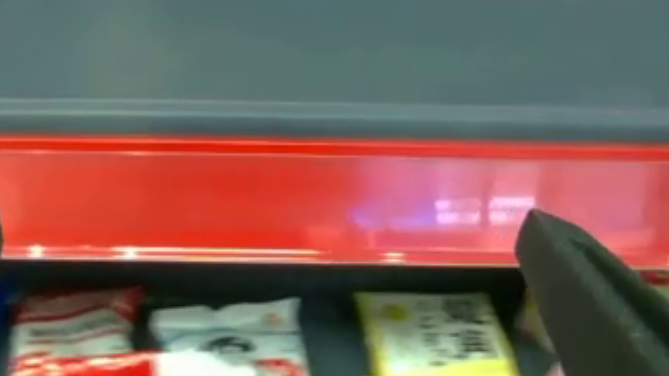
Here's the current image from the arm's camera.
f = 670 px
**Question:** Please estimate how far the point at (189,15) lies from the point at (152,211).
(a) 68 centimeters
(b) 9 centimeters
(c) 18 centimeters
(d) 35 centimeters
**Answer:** (b)

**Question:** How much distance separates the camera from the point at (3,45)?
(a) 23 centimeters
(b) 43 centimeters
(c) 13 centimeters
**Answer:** (a)

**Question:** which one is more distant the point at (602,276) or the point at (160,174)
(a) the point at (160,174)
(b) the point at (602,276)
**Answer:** (a)

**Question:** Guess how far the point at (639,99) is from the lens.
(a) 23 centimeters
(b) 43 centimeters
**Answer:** (a)

